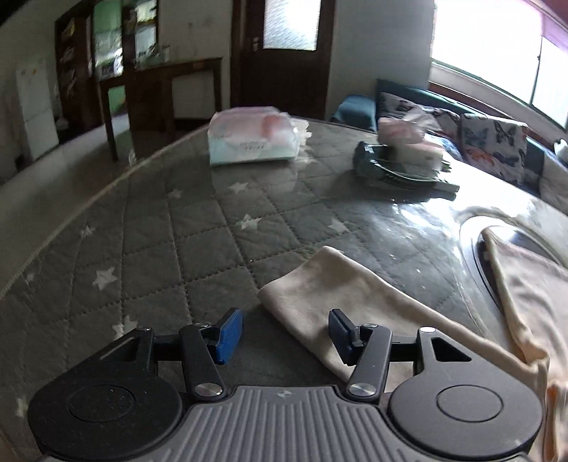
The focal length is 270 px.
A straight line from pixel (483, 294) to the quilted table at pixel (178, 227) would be 0.306 meters long.
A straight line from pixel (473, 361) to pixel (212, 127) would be 0.350 meters long.
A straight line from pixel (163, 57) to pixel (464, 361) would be 2.597 meters long.
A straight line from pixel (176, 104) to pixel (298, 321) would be 2.631 meters long.
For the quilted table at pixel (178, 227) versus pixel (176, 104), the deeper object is pixel (176, 104).
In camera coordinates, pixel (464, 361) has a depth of 0.062 meters.
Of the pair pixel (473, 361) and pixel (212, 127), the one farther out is pixel (212, 127).
